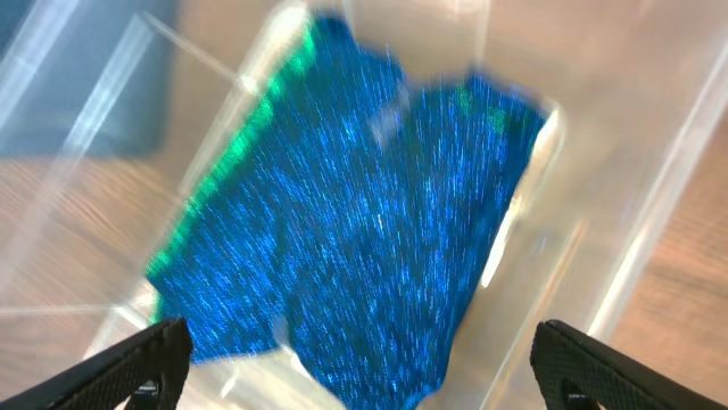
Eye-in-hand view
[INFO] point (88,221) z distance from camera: 31cm.
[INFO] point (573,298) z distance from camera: 23cm.
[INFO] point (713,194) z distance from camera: 23cm.
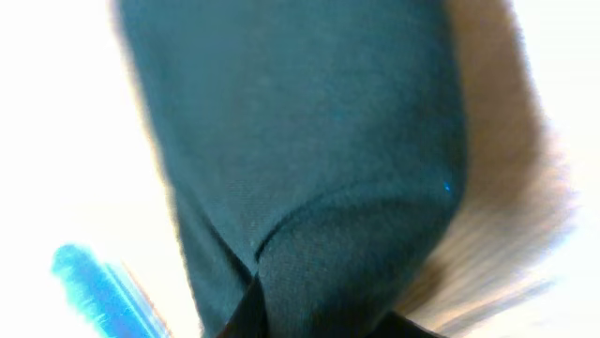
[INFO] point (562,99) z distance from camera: 8cm.
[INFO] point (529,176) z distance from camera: 9cm.
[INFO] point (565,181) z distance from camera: 8cm.
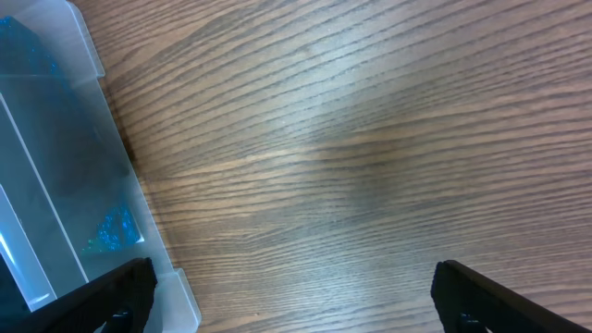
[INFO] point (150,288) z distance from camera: 9cm.
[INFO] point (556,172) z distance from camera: 23cm.
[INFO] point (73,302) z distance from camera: 6cm.
